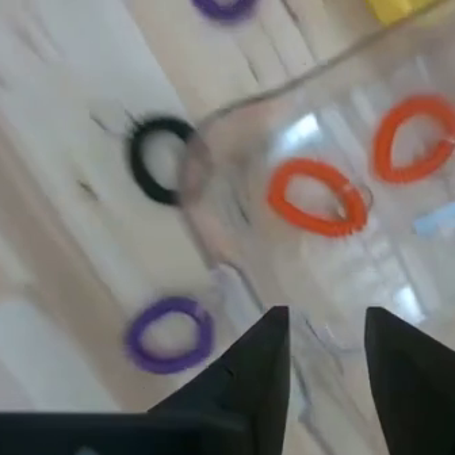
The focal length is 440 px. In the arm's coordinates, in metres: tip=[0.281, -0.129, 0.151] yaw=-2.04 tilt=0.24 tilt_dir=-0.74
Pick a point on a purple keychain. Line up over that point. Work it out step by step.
Purple keychain: pixel (150, 360)
Where the gripper would land: (287, 244)
Offset right in the image ≈ -0.083 m
Offset up in the image ≈ -0.071 m
Image right, in the arm's axes = (cos(yaw), sin(yaw)) = (cos(-2.04), sin(-2.04)) = (-0.452, -0.892)
Image up, in the arm's axes = (-sin(yaw), cos(yaw)) = (0.892, -0.452)
Move = offset right × image right + offset up × image up = -0.083 × (-0.452, -0.892) + (-0.071) × (0.892, -0.452) = (-0.026, 0.106) m
Target = tip + move = (0.281, -0.129) + (-0.026, 0.106) = (0.255, -0.023) m
Length of the move = √((-0.026)² + 0.106²) = 0.109 m
Lined up before the move (within 0.02 m)? 0.109 ≥ 0.02, so no
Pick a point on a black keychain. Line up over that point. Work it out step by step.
Black keychain: pixel (159, 123)
Where the gripper would land: (287, 244)
Offset right in the image ≈ -0.073 m
Offset up in the image ≈ 0.069 m
Image right, in the arm's axes = (cos(yaw), sin(yaw)) = (cos(-2.04), sin(-2.04)) = (-0.452, -0.892)
Image up, in the arm's axes = (-sin(yaw), cos(yaw)) = (0.892, -0.452)
Move = offset right × image right + offset up × image up = -0.073 × (-0.452, -0.892) + 0.069 × (0.892, -0.452) = (0.095, 0.034) m
Target = tip + move = (0.281, -0.129) + (0.095, 0.034) = (0.376, -0.095) m
Length of the move = √(0.095² + 0.034²) = 0.101 m
Lined up before the move (within 0.02 m)? 0.101 ≥ 0.02, so no
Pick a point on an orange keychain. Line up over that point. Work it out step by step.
Orange keychain: pixel (429, 106)
Where the gripper would land: (287, 244)
Offset right in the image ≈ 0.085 m
Offset up in the image ≈ 0.082 m
Image right, in the arm's axes = (cos(yaw), sin(yaw)) = (cos(-2.04), sin(-2.04)) = (-0.452, -0.892)
Image up, in the arm's axes = (-sin(yaw), cos(yaw)) = (0.892, -0.452)
Move = offset right × image right + offset up × image up = 0.085 × (-0.452, -0.892) + 0.082 × (0.892, -0.452) = (0.035, -0.113) m
Target = tip + move = (0.281, -0.129) + (0.035, -0.113) = (0.316, -0.242) m
Length of the move = √(0.035² + (-0.113)²) = 0.118 m
Lined up before the move (within 0.02 m)? 0.118 ≥ 0.02, so no
